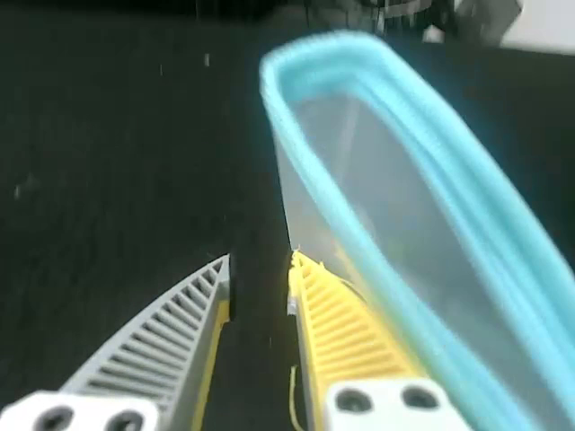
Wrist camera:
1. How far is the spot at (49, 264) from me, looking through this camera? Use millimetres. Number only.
285
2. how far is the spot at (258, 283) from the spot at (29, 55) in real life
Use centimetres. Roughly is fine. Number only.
30
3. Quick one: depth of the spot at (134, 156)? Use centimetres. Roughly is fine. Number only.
33
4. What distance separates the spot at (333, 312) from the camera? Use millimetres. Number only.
106
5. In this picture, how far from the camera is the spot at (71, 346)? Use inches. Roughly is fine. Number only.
10
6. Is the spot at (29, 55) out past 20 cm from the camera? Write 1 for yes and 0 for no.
1
